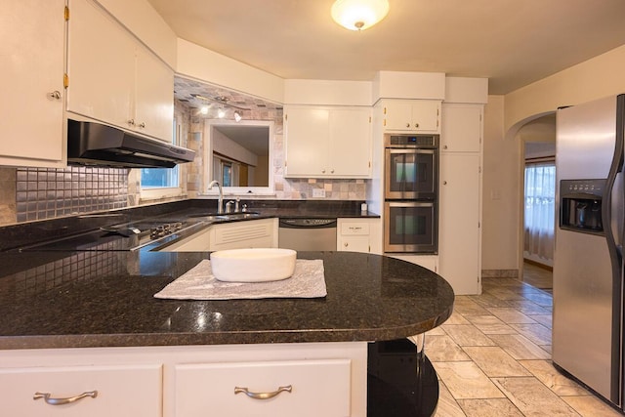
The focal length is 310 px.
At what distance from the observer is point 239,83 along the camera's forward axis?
3086 millimetres

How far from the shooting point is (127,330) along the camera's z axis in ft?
2.09

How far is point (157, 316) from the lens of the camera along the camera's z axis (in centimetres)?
71

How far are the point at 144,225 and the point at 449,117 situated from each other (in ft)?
10.6

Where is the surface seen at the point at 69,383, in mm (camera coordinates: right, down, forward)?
(-493, 355, 630)

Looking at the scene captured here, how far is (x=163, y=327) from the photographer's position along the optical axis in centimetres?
65

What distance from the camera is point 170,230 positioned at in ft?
7.06

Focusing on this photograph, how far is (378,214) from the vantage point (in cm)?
340

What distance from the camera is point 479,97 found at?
3.43m

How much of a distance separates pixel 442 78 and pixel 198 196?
3.12m

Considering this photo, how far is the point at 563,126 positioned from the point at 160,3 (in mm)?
2817

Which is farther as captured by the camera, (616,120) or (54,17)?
(616,120)

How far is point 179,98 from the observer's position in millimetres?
3365

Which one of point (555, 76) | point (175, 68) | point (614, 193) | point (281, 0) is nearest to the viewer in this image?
point (614, 193)

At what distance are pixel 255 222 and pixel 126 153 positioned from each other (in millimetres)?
1621

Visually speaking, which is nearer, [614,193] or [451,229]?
[614,193]

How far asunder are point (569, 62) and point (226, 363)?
155 inches

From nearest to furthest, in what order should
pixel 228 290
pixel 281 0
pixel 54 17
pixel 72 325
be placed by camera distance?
pixel 72 325 < pixel 228 290 < pixel 54 17 < pixel 281 0

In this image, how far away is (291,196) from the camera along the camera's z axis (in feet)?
12.9

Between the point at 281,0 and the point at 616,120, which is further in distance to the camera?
the point at 281,0

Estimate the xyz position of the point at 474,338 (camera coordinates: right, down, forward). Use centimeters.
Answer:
(131, 106, 252)

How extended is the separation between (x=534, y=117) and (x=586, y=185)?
2252mm

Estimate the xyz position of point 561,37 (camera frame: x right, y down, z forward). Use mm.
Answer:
(2019, -1388, 2520)
